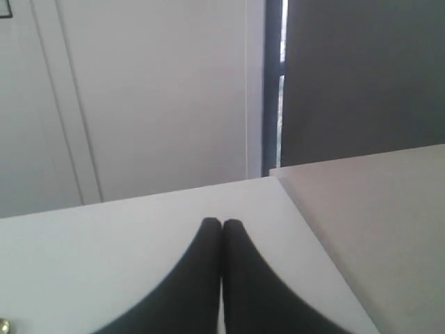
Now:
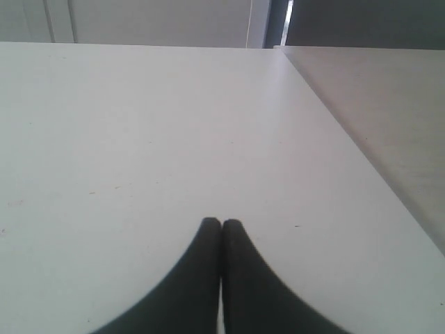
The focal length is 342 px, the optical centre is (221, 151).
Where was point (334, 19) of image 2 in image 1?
[318, 131]
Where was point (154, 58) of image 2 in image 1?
[169, 207]
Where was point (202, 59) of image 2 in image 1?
[209, 201]
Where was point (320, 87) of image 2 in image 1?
[313, 215]
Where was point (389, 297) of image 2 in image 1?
out of view
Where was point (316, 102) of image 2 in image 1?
[312, 238]
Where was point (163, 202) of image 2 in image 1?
out of view
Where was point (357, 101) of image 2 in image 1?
[347, 228]
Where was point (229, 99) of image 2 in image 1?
hidden
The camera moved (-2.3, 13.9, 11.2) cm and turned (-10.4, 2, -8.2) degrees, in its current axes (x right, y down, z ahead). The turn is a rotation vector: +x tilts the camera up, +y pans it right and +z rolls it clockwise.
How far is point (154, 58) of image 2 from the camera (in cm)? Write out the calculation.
Same point in image 1: (169, 207)
Lens distortion: small
With the camera's turn undone = (169, 207) rotated by (10.4, -2, 8.2) degrees = (154, 136)
Disparity in y = 136 - 58 = 78 px
Pixels from centre = 136 - 151 = -15 px
Depth = (focal length * move down - pixels from centre * move ahead) / disparity = (342 * 13.9 - (-15) * 11.2) / 78 = (4753.8 - (-168)) / 78 = 4921.8 / 78 = 63.1 cm
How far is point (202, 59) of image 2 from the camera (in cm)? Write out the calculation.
Same point in image 1: (209, 201)
Lens distortion: small
With the camera's turn undone = (209, 201) rotated by (10.4, -2, 8.2) degrees = (195, 136)
Disparity in y = 136 - 59 = 77 px
Pixels from centre = 136 - 151 = -15 px
Depth = (focal length * move down - pixels from centre * move ahead) / disparity = (342 * 13.9 - (-15) * 11.2) / 77 = (4753.8 - (-168)) / 77 = 4921.8 / 77 = 63.9 cm
